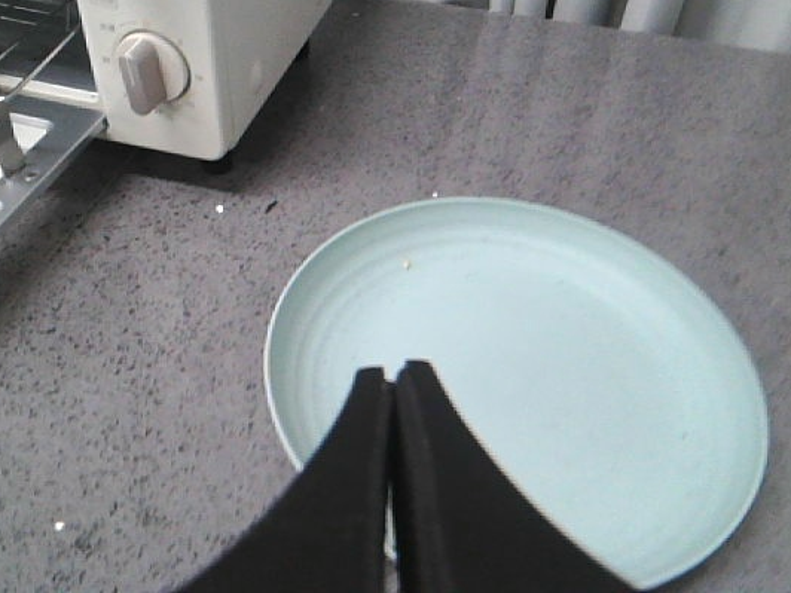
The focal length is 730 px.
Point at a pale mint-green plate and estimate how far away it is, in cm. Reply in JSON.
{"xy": [596, 373], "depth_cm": 32.4}
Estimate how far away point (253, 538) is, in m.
0.069
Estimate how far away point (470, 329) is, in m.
0.339
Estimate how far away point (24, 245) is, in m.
0.364
